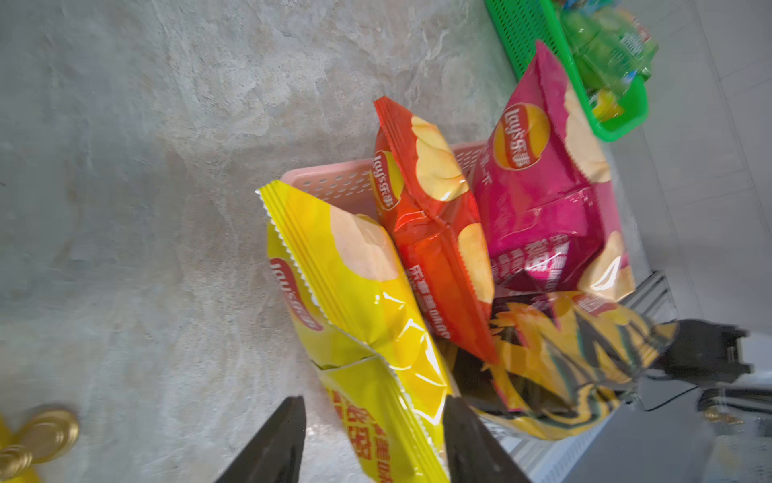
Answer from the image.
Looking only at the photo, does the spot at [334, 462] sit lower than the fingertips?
Yes.
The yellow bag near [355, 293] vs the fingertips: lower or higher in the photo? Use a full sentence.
The yellow bag near [355, 293] is higher in the photo.
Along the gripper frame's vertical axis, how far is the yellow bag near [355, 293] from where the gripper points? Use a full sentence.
Looking through the wrist camera, the vertical separation between the gripper's forward line and the yellow bag near [355, 293] is 0.022 m up.
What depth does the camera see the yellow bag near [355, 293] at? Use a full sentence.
The yellow bag near [355, 293] sits 0.115 m from the camera.
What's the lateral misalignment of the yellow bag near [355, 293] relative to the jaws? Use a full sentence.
The side offset from the fingertips to the yellow bag near [355, 293] works out to 0.009 m left.
